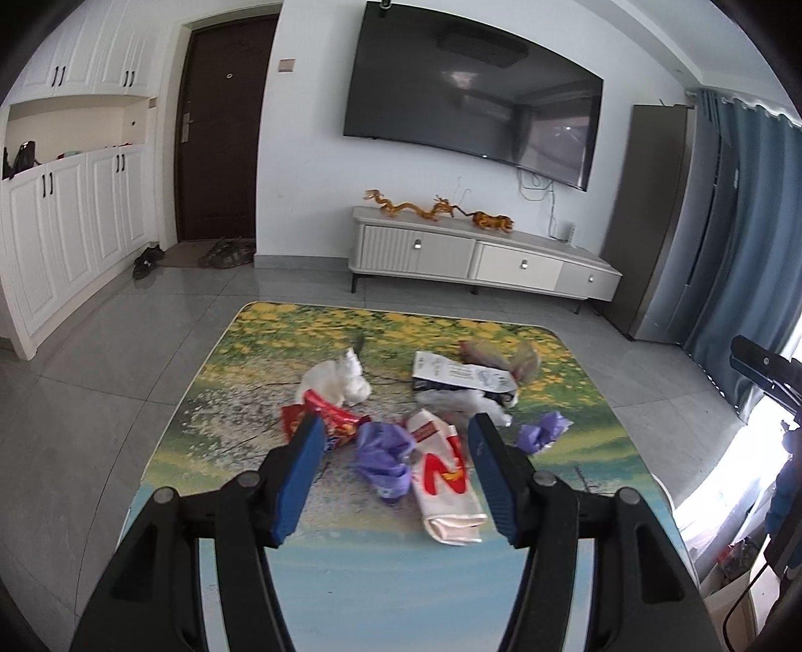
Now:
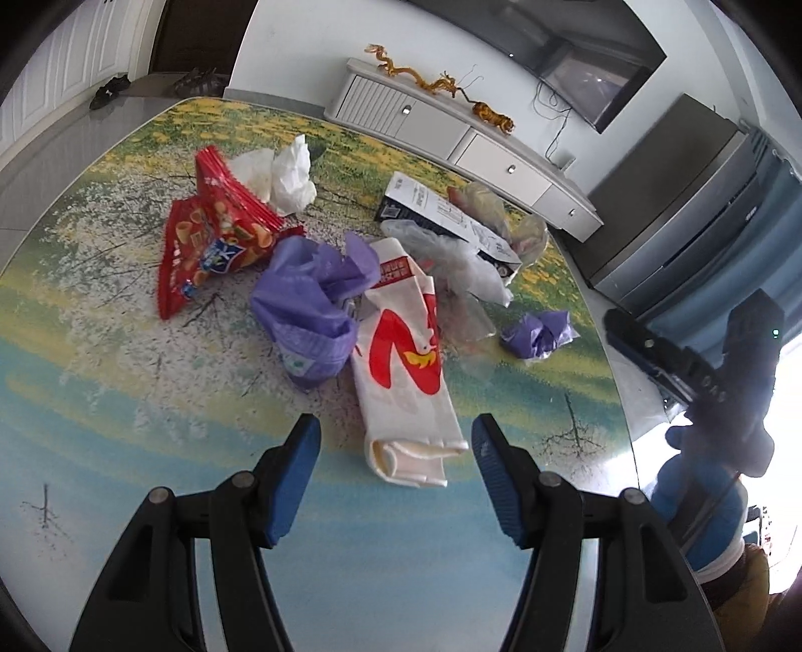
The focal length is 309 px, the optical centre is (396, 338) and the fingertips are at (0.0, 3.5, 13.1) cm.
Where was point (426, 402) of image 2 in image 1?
[459, 498]
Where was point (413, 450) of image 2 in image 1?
[453, 523]
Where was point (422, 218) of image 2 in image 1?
[441, 384]
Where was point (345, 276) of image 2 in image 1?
[399, 444]
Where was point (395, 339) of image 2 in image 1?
[436, 468]
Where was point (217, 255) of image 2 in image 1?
[327, 444]
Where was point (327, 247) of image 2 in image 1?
[386, 425]
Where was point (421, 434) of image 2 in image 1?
[455, 514]
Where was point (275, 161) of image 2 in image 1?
[338, 372]
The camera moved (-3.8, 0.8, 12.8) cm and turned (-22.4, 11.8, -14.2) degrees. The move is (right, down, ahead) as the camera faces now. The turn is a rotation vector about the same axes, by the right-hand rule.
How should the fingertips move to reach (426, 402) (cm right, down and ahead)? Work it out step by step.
In image 1: (459, 498)
Lens distortion: large, but it mostly cancels out here
With the camera's turn undone = (459, 498) rotated by (22.4, -11.8, 14.2) degrees = (369, 366)
Shift in x = 369 - 426 = -57 px
Pixels from centre = 369 - 396 = -27 px
Depth = (focal length * move right - pixels from centre * move ahead) / shift = (309 * (-3.8) - (-27) * 12.8) / (-57) = (-1174.2 - (-345.6)) / (-57) = -828.6 / (-57) = 14.5 cm
Right of the camera = (x - centre x) * depth / focal length = (426 - 396) * 14.5 / 309 = 1.4 cm
Down from the camera = (y - centre y) * depth / focal length = (402 - 338) * 14.5 / 309 = 3.0 cm
Offset = (right, down, depth) - fingertips = (1.4, 3.0, 14.5) - (0.0, 3.5, 13.1) = (1.4, -0.5, 1.4) cm
If I closed now, would that point be between the fingertips? maybe
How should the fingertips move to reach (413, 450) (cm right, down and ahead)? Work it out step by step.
In image 1: (453, 523)
Lens distortion: too large to triangulate
Depth by eye ~ 12.6 cm
Right of the camera ~ 0.7 cm
Down from the camera ~ 4.8 cm
Offset = (right, down, depth) - fingertips = (0.7, 4.8, 12.6) - (0.0, 3.5, 13.1) = (0.7, 1.3, -0.5) cm
If I closed now, would that point be between the fingertips? maybe
